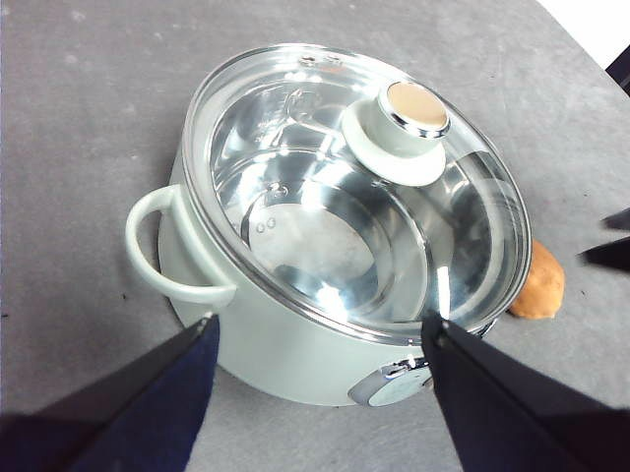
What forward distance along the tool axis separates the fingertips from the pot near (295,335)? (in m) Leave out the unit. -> 0.089
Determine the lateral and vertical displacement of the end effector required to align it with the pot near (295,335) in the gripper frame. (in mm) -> left 14, down 61
